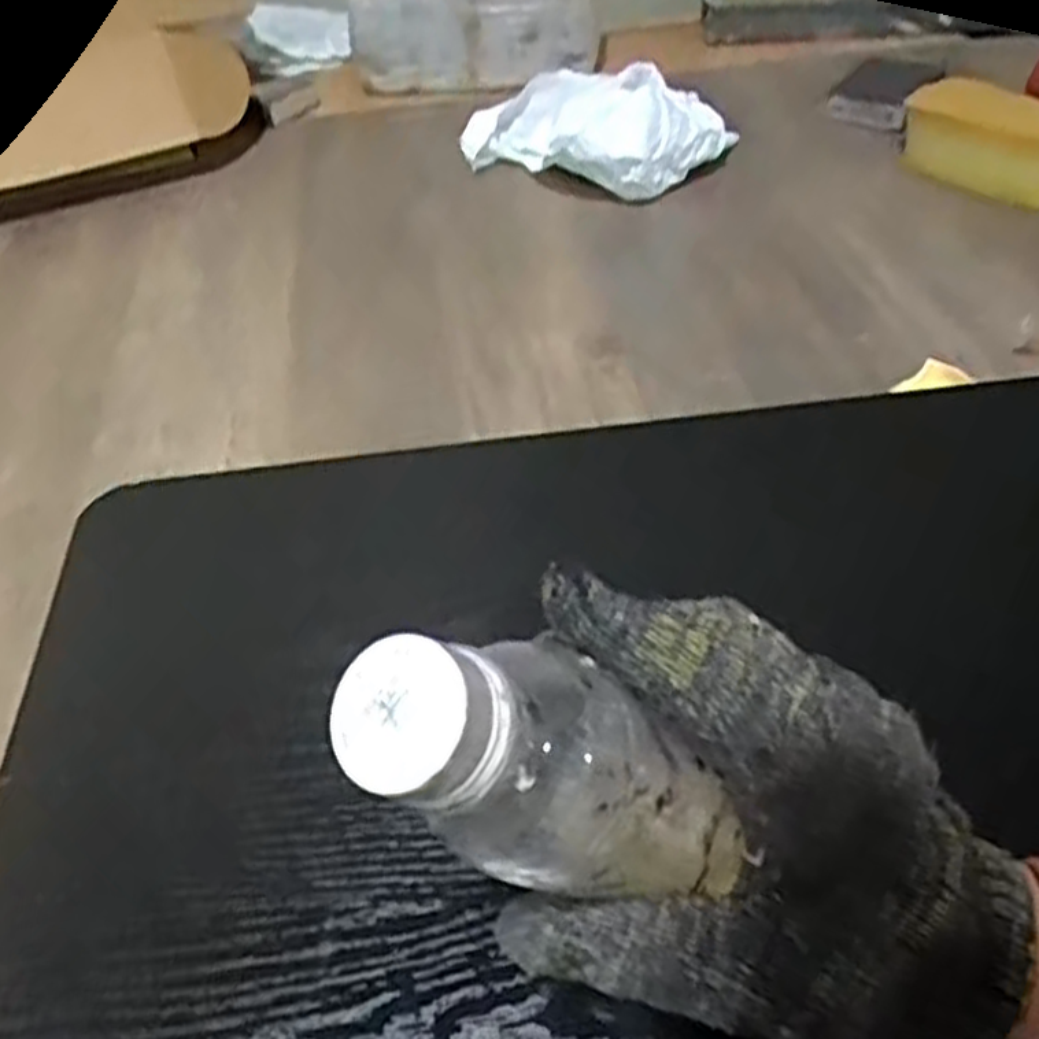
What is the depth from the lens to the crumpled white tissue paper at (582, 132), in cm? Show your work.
Edges: (460, 135), (739, 135)
True size across the view ≈ 22.3 cm
Size in the image = 739 - 460 = 279 px
Focal length ≈ 1040 px
Distance from the camera = focal length × true size / size in the image = 1040 × 22.3 / 279 = 83.1 cm
